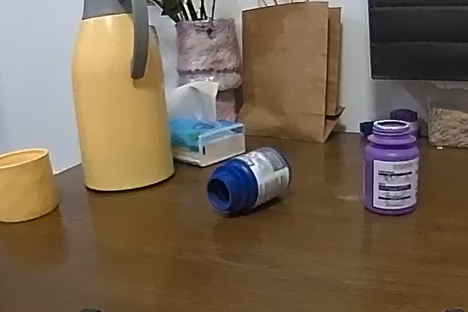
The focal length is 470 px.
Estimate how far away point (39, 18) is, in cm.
114.6
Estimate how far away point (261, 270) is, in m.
0.42
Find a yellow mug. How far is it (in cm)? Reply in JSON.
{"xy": [18, 180], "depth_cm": 53.1}
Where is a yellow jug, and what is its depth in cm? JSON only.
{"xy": [116, 58], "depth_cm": 58.4}
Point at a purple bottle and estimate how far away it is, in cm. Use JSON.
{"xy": [388, 173], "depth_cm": 50.0}
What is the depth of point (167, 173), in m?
0.68
